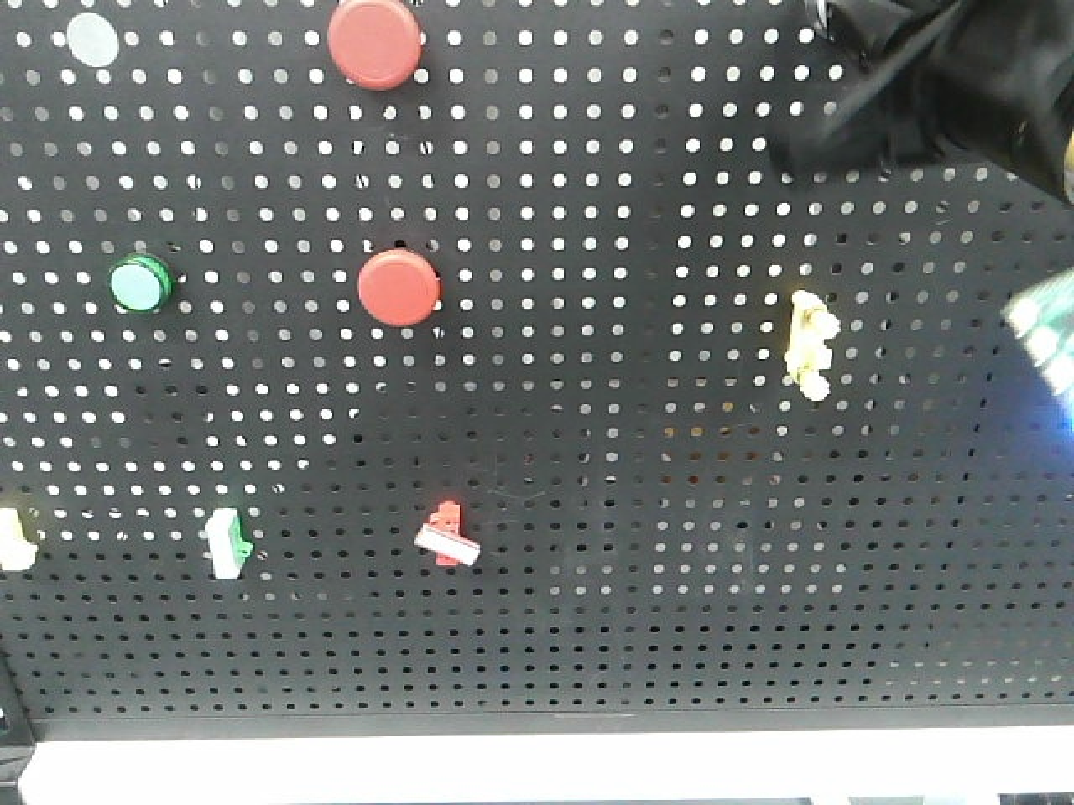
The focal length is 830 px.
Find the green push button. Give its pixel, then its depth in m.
(138, 284), 0.405 m
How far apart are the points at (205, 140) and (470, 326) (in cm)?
15.3
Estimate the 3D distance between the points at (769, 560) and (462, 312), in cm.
24.2
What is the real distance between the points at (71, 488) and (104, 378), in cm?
7.8
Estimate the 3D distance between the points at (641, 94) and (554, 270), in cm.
9.3
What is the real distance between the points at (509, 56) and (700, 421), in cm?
21.4
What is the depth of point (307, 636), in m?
0.525
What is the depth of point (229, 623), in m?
0.520
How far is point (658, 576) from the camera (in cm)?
50.5
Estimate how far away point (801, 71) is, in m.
0.383
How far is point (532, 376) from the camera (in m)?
0.447
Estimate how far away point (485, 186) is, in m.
0.400
